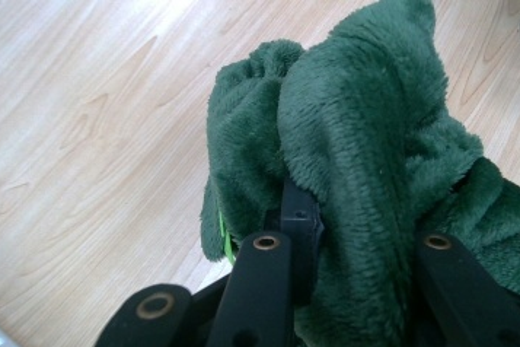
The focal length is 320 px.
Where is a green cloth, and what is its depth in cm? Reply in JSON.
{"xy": [328, 114], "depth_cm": 7.9}
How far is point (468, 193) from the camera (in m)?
0.095
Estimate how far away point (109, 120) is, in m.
0.274
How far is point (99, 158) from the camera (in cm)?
26.5
